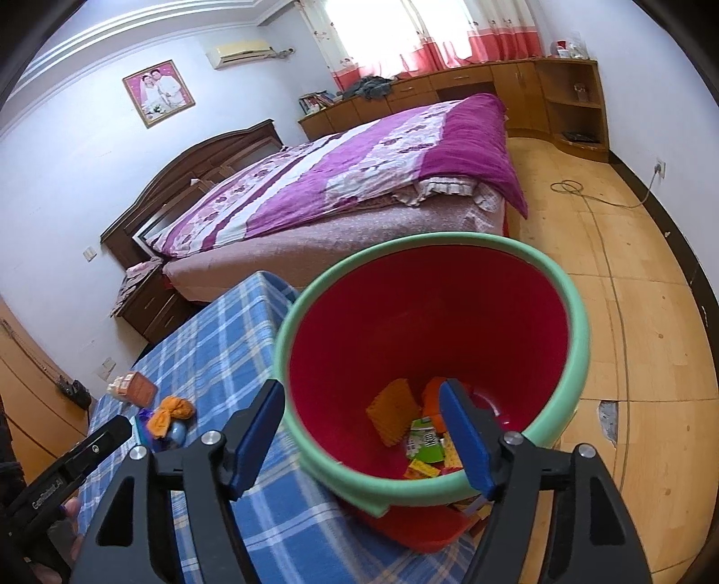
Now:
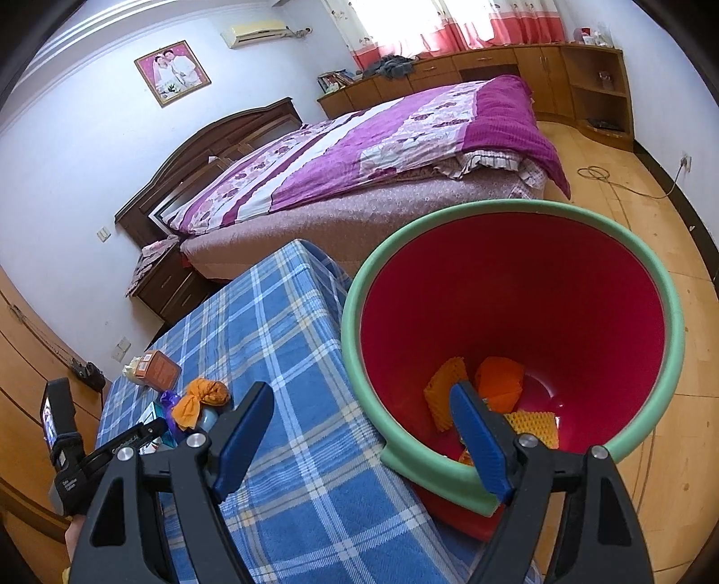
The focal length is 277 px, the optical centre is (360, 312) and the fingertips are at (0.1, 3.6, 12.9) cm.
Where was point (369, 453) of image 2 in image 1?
[292, 458]
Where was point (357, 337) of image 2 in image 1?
[284, 364]
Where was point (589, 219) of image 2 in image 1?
[515, 249]
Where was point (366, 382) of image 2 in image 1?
[291, 404]
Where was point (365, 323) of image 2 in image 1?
[293, 352]
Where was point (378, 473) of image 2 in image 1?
[297, 475]
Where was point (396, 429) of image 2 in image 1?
[312, 448]
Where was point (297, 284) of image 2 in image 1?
[253, 315]
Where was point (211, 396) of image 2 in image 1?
[178, 411]
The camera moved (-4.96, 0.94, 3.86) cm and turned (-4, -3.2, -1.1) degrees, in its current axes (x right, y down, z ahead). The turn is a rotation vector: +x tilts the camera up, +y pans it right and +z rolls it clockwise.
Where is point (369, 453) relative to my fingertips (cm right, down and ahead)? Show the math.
Same point in image 1: (292, 458)
Lens distortion: too large to triangulate
Depth ~ 16.0 cm
Right of the camera ~ 0.6 cm
Down from the camera ~ 9.0 cm
From the fingertips = (right, down, depth) - fingertips = (0.6, 9.0, 16.0) - (0.1, 3.6, 12.9) = (0.5, 5.4, 3.1) cm
Would the fingertips close on that exact spot? no
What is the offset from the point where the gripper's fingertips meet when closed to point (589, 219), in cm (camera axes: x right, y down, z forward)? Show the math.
Same point in image 1: (515, 249)
Lens distortion: too large to triangulate
Depth ~ 16.3 cm
Right of the camera ~ 19.4 cm
Down from the camera ~ -7.9 cm
From the fingertips = (right, down, depth) - fingertips = (19.4, -7.9, 16.3) - (0.1, 3.6, 12.9) = (19.3, -11.5, 3.4) cm
Would the fingertips close on that exact spot? no
